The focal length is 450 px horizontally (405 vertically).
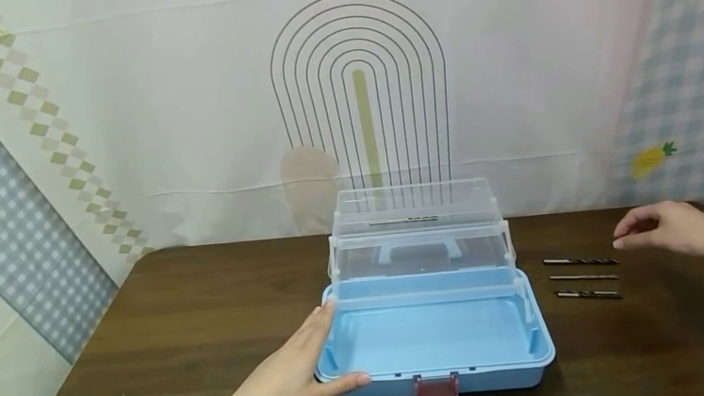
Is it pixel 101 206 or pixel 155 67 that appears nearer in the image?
pixel 155 67

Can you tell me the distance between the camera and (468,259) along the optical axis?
71.0 centimetres

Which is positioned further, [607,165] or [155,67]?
[607,165]

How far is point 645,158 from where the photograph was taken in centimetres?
67.9

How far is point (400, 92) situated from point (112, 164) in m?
0.449

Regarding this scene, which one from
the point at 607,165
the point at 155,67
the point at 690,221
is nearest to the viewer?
the point at 690,221

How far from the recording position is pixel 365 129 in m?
0.680

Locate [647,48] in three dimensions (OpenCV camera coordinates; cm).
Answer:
(37.9, -21.3, 53.9)

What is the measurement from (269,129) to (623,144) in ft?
1.786

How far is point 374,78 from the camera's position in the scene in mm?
630

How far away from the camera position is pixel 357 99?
2.129ft

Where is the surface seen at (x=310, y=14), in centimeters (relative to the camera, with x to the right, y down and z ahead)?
(-5.3, -26.0, 57.6)

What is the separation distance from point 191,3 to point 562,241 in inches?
25.82

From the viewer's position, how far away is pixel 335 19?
58.2cm

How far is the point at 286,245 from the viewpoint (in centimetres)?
81.3

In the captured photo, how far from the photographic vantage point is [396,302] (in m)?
0.628

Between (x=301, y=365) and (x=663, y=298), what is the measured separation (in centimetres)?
48.6

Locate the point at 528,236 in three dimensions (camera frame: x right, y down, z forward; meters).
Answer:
(0.299, 0.073, 0.740)

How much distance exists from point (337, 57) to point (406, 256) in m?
0.355

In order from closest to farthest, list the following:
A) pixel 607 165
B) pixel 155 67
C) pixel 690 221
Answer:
pixel 690 221 < pixel 155 67 < pixel 607 165

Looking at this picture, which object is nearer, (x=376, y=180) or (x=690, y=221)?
(x=690, y=221)

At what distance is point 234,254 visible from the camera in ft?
2.640

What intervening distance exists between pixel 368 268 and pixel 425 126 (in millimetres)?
262
